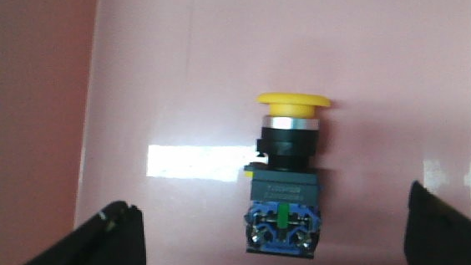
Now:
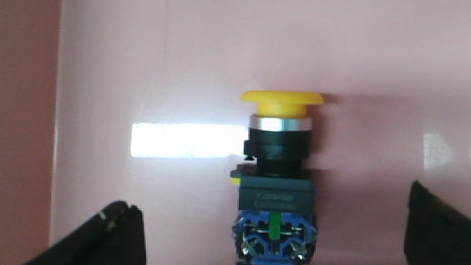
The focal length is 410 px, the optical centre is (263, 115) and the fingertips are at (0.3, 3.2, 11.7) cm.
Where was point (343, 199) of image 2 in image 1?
[345, 198]
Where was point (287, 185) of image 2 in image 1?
[295, 178]
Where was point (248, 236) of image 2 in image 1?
[258, 224]
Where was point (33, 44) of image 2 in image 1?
[69, 51]
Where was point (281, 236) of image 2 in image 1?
[288, 225]
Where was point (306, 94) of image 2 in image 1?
[315, 97]
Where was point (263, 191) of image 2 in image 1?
[273, 184]
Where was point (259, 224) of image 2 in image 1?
[268, 214]
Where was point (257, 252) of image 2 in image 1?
[266, 239]
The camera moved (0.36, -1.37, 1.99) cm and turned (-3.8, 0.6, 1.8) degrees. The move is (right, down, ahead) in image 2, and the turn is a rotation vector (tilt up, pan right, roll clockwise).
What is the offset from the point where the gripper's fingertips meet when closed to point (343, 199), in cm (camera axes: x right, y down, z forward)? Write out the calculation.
Match in image 1: (345, 198)
Lens distortion: small
Without the rotation = (345, 198) rotated by (3.8, -0.6, -1.8) degrees = (342, 167)
Shift in y = 167 − 199 = -32 px
Pixels from centre = 167 − 115 = 52 px
Depth = (focal length × move down − pixels from centre × move ahead) / shift = (410 × (-1.37) − 52 × 1.99) / (-32) = (-561.7 − 103.48) / (-32) = -665.18 / (-32) = 20.8 cm
Right of the camera = (x − centre x) × depth / focal length = (343 − 263) × 20.8 / 410 = 4.1 cm
Down from the camera = (y − centre y) × depth / focal length = (199 − 115) × 20.8 / 410 = 4.3 cm
From the fingertips = (right, down, depth) − fingertips = (4.1, 4.3, 20.8) − (0.3, 3.2, 11.7) = (3.8, 1.1, 9.1) cm
Between the fingers? no
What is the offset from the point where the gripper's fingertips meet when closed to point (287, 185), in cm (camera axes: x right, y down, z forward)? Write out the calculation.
Match in image 1: (295, 178)
Lens distortion: small
Without the rotation = (295, 178) rotated by (3.8, -0.6, -1.8) degrees = (292, 149)
Shift in y = 149 − 185 = -36 px
Pixels from centre = 149 − 115 = 34 px
Depth = (focal length × move down − pixels from centre × move ahead) / shift = (410 × (-1.37) − 34 × 1.99) / (-36) = (-561.7 − 67.66) / (-36) = -629.36 / (-36) = 17.5 cm
Right of the camera = (x − centre x) × depth / focal length = (287 − 263) × 17.5 / 410 = 1.0 cm
Down from the camera = (y − centre y) × depth / focal length = (185 − 115) × 17.5 / 410 = 3.0 cm
From the fingertips = (right, down, depth) − fingertips = (1.0, 3.0, 17.5) − (0.3, 3.2, 11.7) = (0.7, -0.2, 5.8) cm
Between the fingers? no
